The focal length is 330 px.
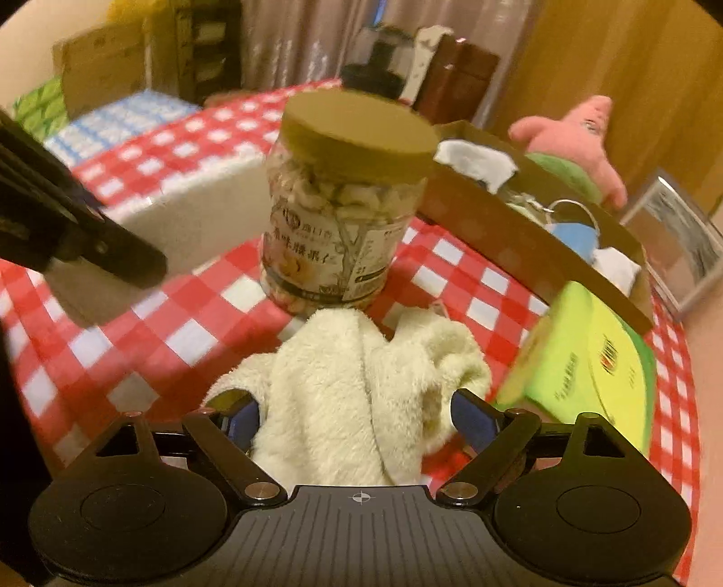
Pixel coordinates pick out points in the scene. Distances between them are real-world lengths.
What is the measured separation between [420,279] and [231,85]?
2104mm

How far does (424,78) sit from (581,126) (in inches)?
10.36

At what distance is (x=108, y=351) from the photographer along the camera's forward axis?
0.165 metres

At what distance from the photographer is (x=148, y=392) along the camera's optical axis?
160 millimetres

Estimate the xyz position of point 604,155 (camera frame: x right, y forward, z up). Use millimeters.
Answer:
(376, 378, 245)

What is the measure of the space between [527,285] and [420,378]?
0.732 ft

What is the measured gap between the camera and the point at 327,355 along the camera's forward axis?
0.125 metres

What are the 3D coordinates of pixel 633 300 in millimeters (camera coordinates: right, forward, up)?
(299, 282, 13)

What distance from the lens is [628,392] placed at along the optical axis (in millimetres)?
135

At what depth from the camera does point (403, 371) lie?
0.387ft

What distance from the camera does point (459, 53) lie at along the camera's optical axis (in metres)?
0.377

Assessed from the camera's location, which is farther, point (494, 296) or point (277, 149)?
point (494, 296)

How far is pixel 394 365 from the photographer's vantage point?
0.393 ft

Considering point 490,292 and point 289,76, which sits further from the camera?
point 289,76

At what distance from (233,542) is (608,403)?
0.538 feet

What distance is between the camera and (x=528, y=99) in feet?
1.523

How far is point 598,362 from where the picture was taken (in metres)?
0.143

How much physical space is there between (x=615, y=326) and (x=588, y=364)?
0.057 metres

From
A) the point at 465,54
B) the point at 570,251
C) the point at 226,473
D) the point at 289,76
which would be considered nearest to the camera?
the point at 226,473

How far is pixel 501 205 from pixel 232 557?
0.968 ft

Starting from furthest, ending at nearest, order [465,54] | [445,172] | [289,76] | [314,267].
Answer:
1. [289,76]
2. [465,54]
3. [445,172]
4. [314,267]

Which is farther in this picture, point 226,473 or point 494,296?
point 494,296

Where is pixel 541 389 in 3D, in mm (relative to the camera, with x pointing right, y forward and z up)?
(77, 128, -33)
